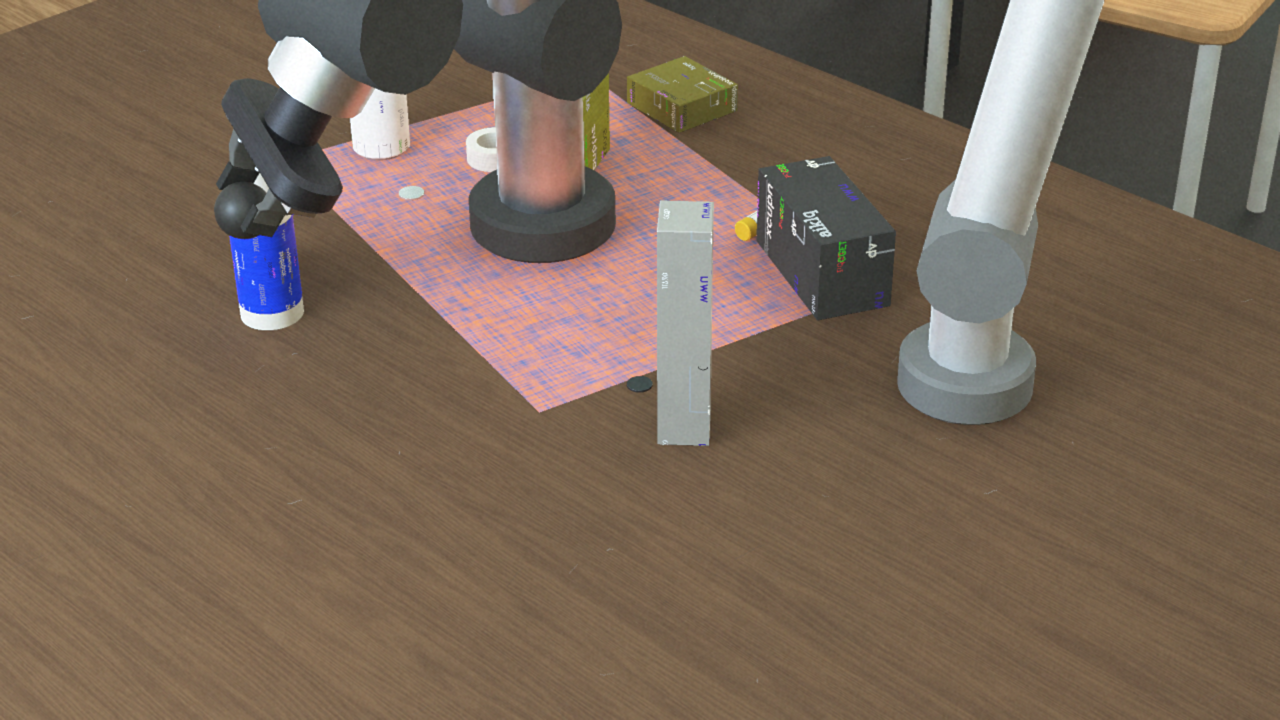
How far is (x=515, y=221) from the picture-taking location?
5.671ft

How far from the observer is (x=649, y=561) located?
1411 millimetres

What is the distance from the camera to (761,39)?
365.1 centimetres

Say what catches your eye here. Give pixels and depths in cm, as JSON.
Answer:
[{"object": "coin", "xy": [639, 384], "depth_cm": 158.5}, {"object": "box", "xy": [682, 94], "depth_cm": 193.5}]

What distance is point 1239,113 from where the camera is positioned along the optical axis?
3.401 m

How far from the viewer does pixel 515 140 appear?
1705mm

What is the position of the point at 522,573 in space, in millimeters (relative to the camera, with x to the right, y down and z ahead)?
(-81, 146, 1402)

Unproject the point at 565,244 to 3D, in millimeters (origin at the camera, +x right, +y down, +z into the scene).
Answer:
(-63, -98, 1729)

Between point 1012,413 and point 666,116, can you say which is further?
point 666,116

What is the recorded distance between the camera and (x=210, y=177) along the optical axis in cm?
186.8

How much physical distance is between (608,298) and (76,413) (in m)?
0.435

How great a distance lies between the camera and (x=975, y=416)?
1532 millimetres

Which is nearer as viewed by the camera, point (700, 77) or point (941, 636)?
point (941, 636)

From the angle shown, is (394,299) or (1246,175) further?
(1246,175)

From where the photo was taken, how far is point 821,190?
5.552 feet

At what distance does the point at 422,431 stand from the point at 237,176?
0.767 feet

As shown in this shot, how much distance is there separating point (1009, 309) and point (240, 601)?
1.912 feet

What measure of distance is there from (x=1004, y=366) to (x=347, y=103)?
1.728 feet
